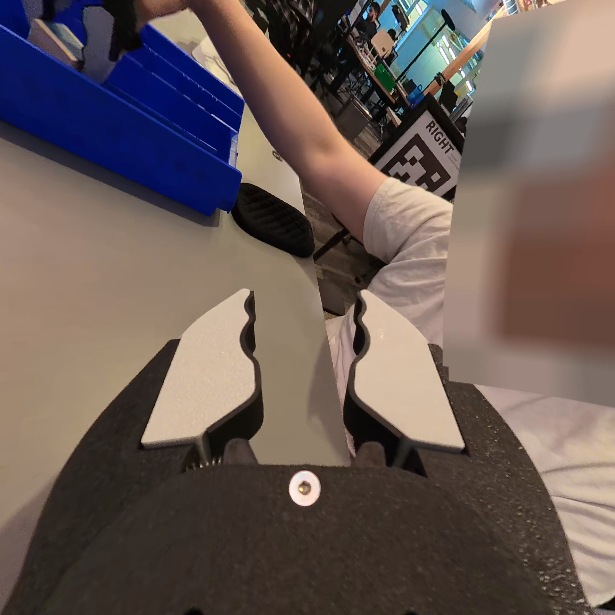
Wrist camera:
depth to pixel <241, 275>: 39.6 centimetres
estimated depth of the wooden cube seen at <53, 41>: 27.7 centimetres
closer to viewer pixel <474, 20> vs the bin seen at <116, 133>: the bin seen at <116, 133>
closer to viewer pixel <170, 179> vs pixel <107, 255>: pixel <107, 255>
depth to the grey table seen at <100, 282>: 26.6 centimetres
nearer to lens (pixel <393, 292> / pixel <589, 420>): pixel <589, 420>
sensor-to-pixel <549, 473> distance: 25.9 centimetres
